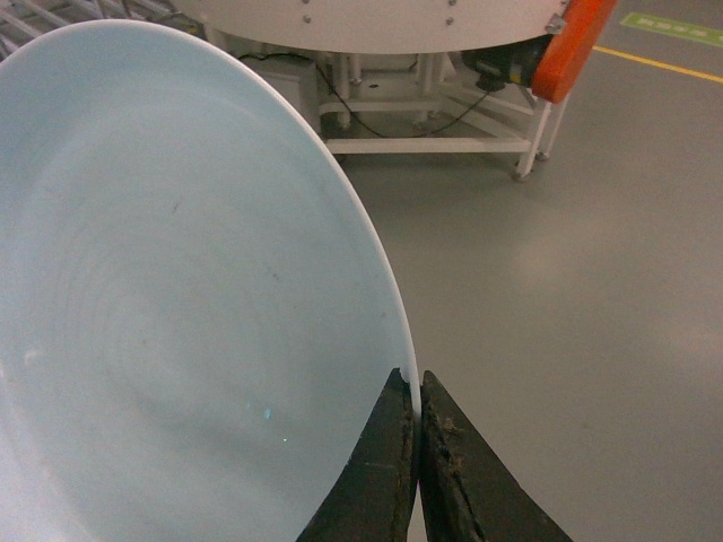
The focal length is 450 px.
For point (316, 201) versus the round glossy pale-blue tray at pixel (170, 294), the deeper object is the round glossy pale-blue tray at pixel (170, 294).
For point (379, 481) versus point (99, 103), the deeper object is point (99, 103).
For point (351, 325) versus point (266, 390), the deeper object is point (266, 390).
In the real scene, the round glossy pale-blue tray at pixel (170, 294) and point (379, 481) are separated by 0.092 m, point to point.
